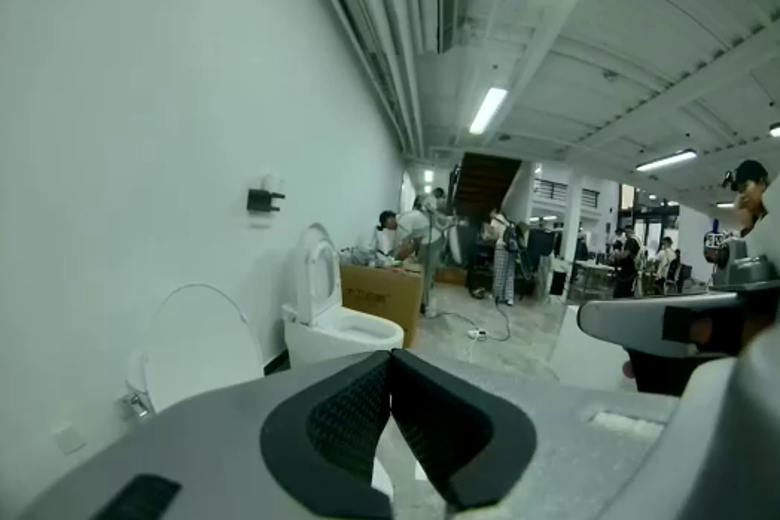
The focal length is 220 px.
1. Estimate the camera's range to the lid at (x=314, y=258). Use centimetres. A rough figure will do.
Looks like 116 centimetres.
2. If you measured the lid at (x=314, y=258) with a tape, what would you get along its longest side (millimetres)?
Roughly 527 millimetres.
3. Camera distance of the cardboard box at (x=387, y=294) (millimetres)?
The depth is 1752 millimetres.
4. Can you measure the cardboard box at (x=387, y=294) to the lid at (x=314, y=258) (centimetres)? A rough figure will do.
Around 78 centimetres.
